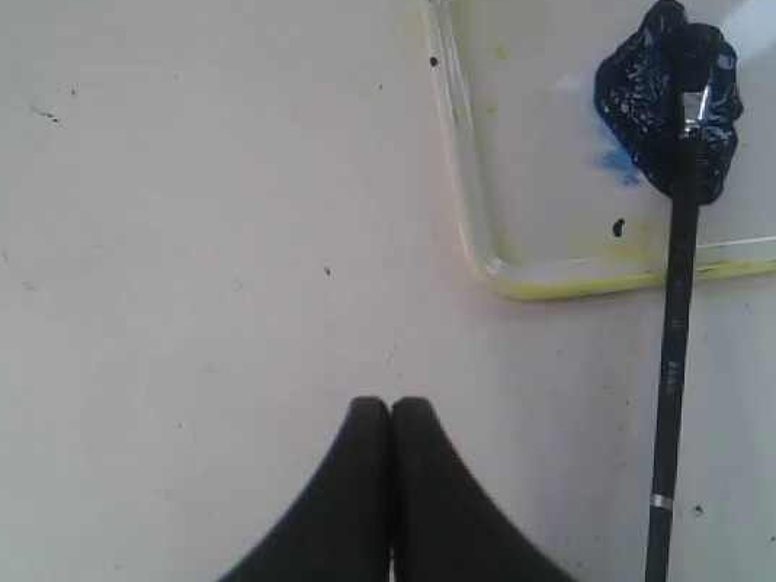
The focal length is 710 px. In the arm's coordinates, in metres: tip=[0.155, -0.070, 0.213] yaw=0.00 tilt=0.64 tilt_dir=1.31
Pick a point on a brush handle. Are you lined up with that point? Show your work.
Brush handle: at (688, 196)
Going straight down, the gripper lands at: (295, 449)
Offset right in the image ≈ 0.192 m
Offset up in the image ≈ 0.124 m
Image right, in the arm's axes = (cos(yaw), sin(yaw)) = (cos(0.00), sin(0.00)) = (1.000, 0.000)
Image up, in the arm's axes = (-sin(yaw), cos(yaw)) = (0.000, 1.000)
Move = offset right × image right + offset up × image up = 0.192 × (1.000, 0.000) + 0.124 × (0.000, 1.000) = (0.192, 0.124) m
Goal = tip + move = (0.155, -0.070) + (0.192, 0.124) = (0.347, 0.054) m
Length of the move = √(0.192² + 0.124²) = 0.229 m
Lined up (within 0.02 m)? 0.229 ≥ 0.02, so no
